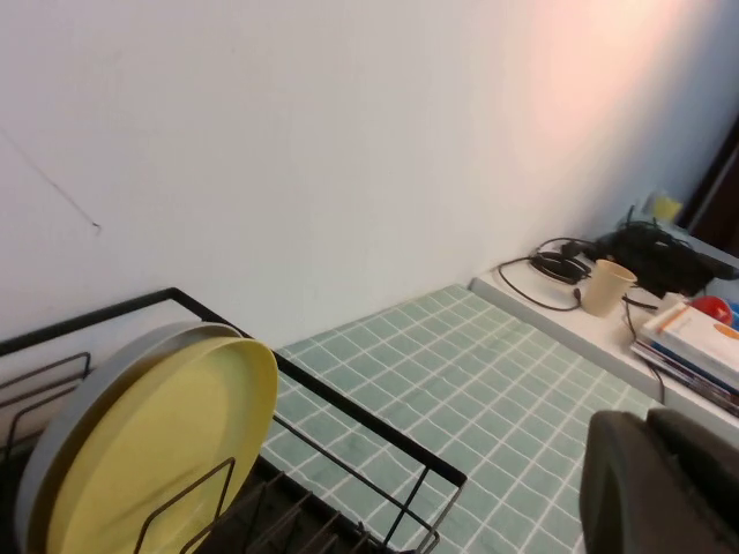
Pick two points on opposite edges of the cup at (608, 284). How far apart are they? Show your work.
True size: about 9.3 cm
Endpoints: (592, 314), (619, 266)
Size in the image = sqrt((619 - 592)^2 + (314 - 266)^2) = 55 px
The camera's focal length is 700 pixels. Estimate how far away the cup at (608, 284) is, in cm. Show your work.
Depth = focal length * true size / size in the image = 700 * 9.3 / 55 = 118.4 cm
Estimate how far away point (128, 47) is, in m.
0.457
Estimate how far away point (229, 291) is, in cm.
66.9
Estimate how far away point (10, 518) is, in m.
0.499
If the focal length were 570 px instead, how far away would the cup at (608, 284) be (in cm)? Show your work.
Depth = focal length * true size / size in the image = 570 * 9.3 / 55 = 96.4 cm
